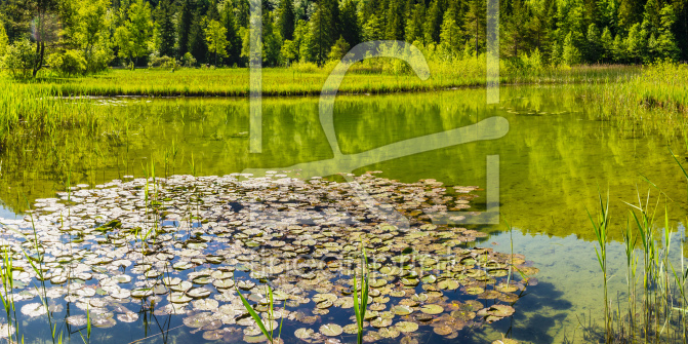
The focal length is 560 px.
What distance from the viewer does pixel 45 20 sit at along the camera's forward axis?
47871mm

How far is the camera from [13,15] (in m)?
55.9

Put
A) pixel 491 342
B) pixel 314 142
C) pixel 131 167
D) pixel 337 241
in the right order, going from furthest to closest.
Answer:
1. pixel 314 142
2. pixel 131 167
3. pixel 337 241
4. pixel 491 342

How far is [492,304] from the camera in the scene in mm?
4672

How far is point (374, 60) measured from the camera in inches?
2524

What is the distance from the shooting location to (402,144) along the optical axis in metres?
13.8

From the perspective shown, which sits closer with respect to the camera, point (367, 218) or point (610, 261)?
point (610, 261)

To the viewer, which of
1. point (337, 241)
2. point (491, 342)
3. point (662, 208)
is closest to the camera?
point (491, 342)

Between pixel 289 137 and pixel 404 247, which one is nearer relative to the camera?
pixel 404 247

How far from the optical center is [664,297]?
4524 millimetres

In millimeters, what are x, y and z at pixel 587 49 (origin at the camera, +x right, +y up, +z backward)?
(30796, 15446, -67462)

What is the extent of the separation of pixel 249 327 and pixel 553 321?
2.36 metres

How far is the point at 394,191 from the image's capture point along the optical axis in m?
8.45

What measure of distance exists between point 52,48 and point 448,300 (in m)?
52.8

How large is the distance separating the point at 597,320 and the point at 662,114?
49.9ft

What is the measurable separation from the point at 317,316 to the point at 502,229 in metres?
3.19

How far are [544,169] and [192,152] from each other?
7.30m

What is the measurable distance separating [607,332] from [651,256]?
2.31 ft

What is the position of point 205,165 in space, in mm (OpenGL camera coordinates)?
(-2635, 147, -10886)

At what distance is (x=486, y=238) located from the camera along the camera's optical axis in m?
6.38

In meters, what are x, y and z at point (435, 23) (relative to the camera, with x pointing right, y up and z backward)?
(13.09, 21.18, -76.74)

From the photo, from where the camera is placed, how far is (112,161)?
10.9 metres

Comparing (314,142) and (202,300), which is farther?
(314,142)
